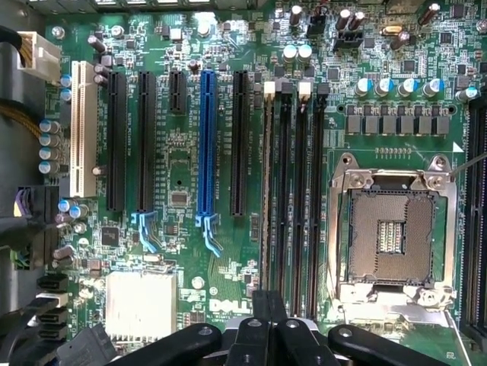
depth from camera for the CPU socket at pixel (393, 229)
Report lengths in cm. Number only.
18.7

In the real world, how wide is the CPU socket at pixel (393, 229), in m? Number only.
0.079

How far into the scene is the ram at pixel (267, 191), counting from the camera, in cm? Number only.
19.1

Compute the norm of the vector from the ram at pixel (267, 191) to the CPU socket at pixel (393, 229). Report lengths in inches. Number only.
3.2

